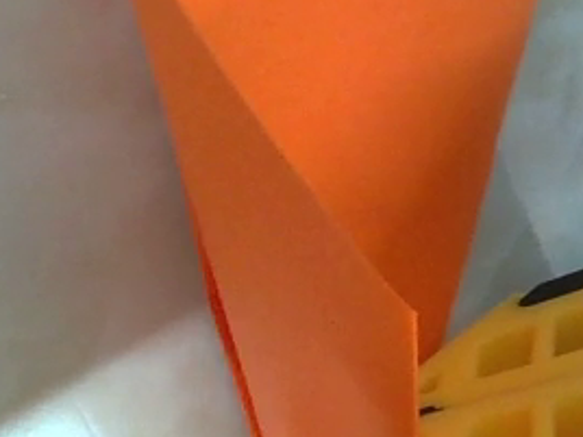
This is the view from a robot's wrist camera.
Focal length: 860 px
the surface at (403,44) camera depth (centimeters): 13.7
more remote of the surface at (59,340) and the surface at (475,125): surface at (475,125)
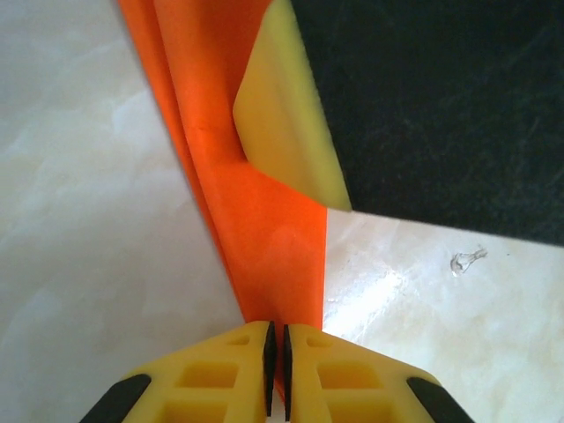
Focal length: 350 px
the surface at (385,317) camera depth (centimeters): 10.4
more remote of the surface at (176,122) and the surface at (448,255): surface at (448,255)
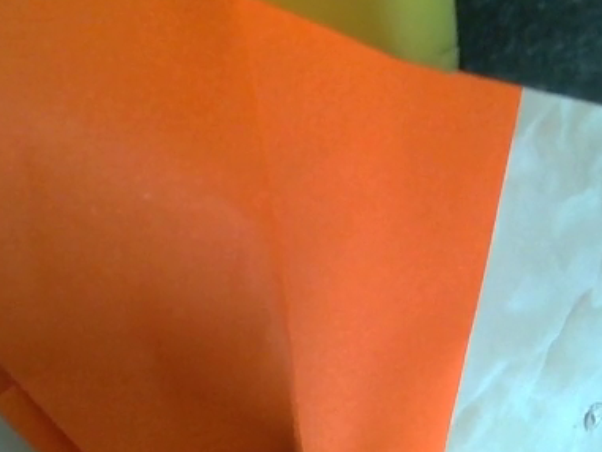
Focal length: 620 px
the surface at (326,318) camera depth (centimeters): 9.3
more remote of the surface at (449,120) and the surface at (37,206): surface at (449,120)
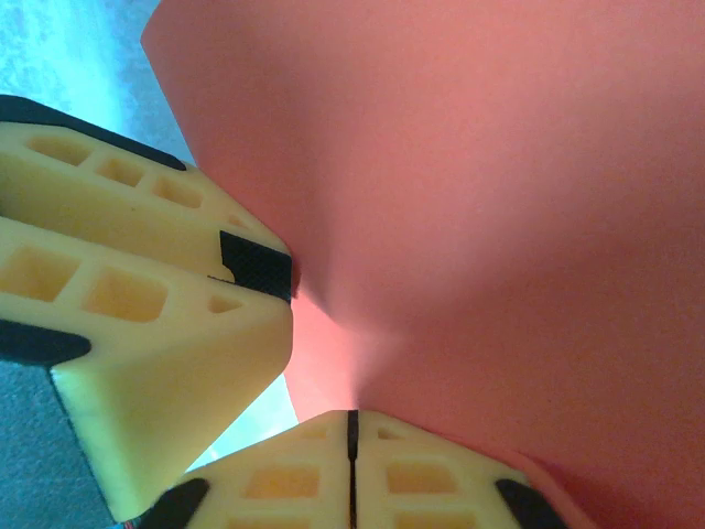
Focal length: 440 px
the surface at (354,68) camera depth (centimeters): 6.8
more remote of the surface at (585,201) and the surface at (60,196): surface at (60,196)
